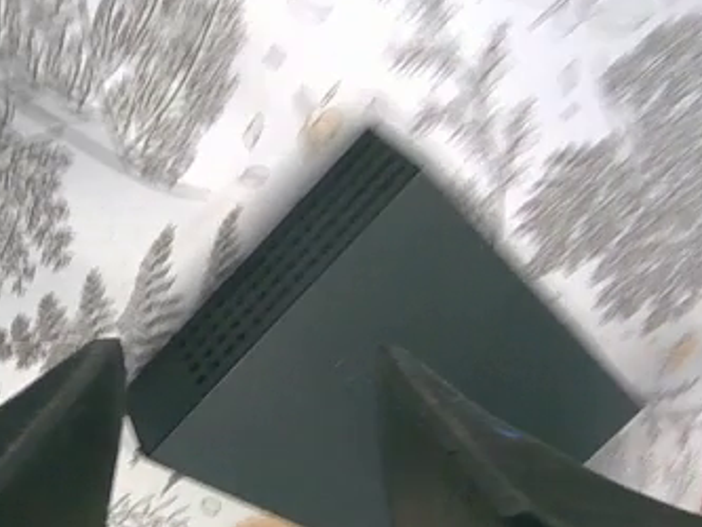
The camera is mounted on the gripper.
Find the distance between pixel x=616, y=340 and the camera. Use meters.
around 0.32m
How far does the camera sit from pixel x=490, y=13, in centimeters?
around 21cm
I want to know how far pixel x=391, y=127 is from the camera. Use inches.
around 9in
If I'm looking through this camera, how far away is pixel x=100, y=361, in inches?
around 5in
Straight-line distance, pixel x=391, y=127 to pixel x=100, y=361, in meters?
around 0.11m
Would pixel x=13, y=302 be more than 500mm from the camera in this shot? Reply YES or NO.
NO
